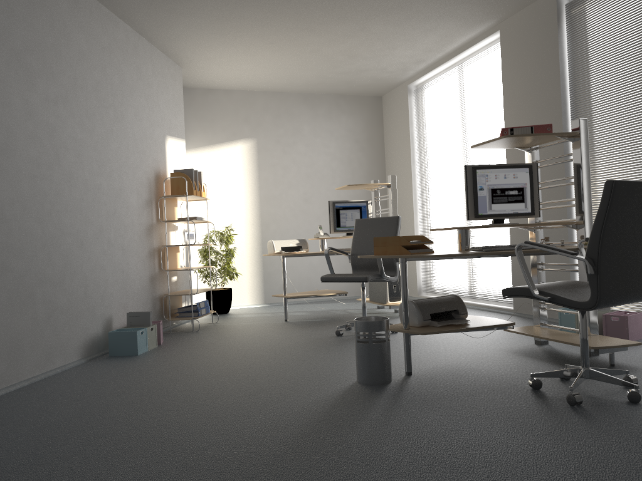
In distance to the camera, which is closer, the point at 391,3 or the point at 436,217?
the point at 391,3

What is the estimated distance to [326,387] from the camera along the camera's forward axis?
3.17 m

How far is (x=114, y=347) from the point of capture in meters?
4.47

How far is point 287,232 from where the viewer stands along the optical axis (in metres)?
7.82

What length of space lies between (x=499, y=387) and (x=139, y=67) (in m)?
4.48

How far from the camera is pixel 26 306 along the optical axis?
367 cm

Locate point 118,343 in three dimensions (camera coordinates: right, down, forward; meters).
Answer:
(-1.63, 0.83, 4.47)

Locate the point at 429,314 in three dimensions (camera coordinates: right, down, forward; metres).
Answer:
(0.67, 0.46, 3.43)

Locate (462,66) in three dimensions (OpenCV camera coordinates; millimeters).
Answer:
(1642, -2020, 6456)

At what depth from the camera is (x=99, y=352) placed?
14.8 feet

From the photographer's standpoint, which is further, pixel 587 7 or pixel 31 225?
pixel 587 7

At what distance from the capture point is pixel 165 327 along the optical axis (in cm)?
580

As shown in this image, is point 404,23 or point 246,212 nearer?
point 404,23

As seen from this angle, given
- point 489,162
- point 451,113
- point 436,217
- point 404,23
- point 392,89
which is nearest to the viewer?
point 404,23

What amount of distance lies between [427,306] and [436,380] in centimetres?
46

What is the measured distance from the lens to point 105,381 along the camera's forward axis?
142 inches

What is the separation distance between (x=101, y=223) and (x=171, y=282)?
1.50 m

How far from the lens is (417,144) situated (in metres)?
7.58

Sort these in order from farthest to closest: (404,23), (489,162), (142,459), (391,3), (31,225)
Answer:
(489,162), (404,23), (391,3), (31,225), (142,459)

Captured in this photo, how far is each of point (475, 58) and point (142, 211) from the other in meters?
3.99

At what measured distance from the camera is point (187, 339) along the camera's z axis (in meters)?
5.14

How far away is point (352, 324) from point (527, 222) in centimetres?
202

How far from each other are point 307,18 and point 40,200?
9.80ft
